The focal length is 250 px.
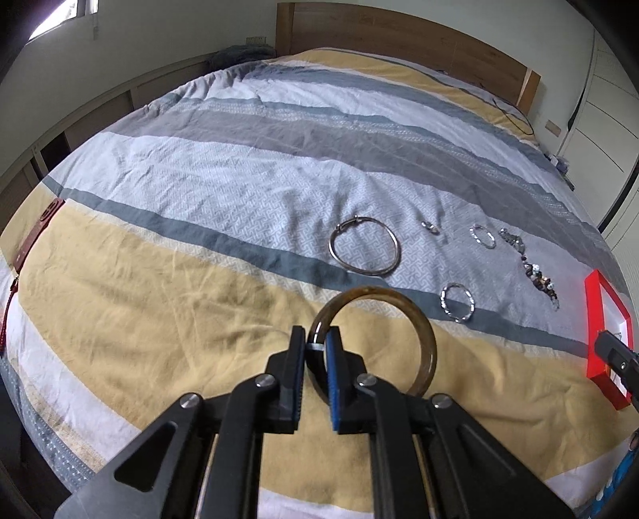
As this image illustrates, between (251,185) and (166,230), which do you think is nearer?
(166,230)

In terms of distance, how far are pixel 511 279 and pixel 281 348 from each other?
0.901ft

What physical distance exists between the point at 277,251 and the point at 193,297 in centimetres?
8.6

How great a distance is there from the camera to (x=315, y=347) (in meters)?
0.114

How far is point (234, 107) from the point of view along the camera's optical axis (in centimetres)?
46.2

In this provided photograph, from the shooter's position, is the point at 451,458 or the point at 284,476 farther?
the point at 284,476

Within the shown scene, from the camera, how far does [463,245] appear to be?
25.2 cm

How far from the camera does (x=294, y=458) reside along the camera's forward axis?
0.405 ft

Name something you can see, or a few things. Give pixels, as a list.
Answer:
- brown bangle (425, 339)

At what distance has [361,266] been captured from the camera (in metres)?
0.221

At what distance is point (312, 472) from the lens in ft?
0.388

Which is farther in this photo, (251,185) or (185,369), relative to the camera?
(251,185)

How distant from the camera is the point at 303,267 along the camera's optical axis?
0.702 ft

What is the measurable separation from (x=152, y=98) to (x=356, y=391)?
1.681 metres

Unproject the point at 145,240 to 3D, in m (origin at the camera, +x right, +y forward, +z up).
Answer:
(-0.179, 0.211, 0.030)

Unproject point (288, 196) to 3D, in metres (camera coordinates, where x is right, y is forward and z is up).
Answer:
(-0.031, 0.265, 0.081)

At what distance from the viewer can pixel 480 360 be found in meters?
0.169

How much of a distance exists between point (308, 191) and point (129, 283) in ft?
0.711
